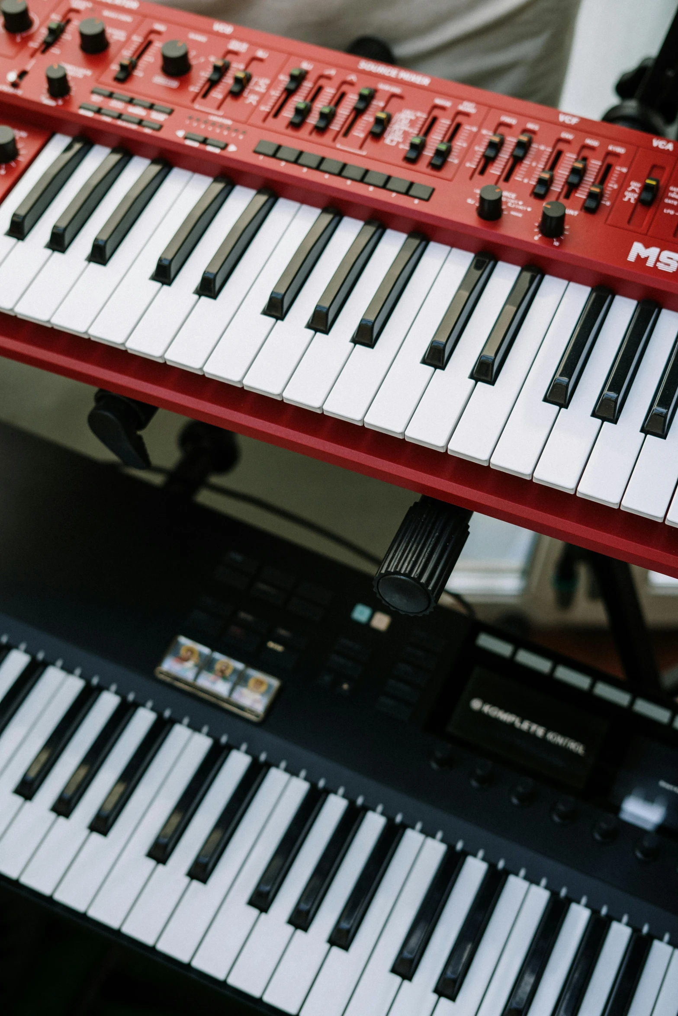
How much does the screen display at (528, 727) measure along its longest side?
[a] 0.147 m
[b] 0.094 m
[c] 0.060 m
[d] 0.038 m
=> b
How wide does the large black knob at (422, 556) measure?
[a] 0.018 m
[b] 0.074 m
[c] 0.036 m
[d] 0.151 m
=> c
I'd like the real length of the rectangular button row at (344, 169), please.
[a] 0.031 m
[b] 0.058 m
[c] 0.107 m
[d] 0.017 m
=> c
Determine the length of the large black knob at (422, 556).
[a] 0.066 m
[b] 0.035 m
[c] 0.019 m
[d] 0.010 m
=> a
